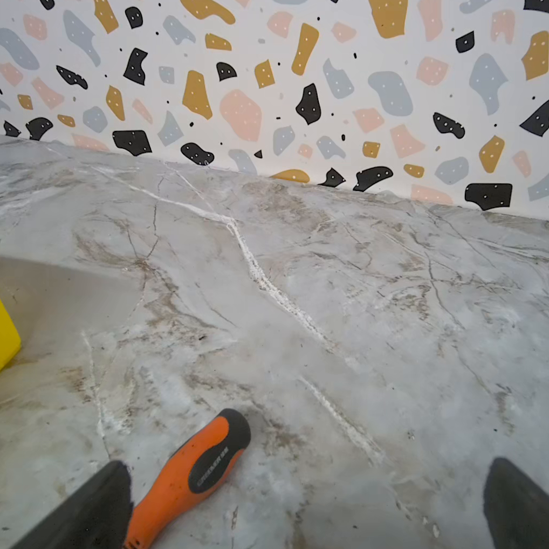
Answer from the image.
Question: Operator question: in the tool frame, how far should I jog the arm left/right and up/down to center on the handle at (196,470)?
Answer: The gripper should go 5.4 centimetres to the left and 6.5 centimetres down.

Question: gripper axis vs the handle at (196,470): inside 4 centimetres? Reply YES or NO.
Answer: NO

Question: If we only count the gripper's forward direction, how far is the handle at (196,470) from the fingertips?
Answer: That'd be 5.0 centimetres.

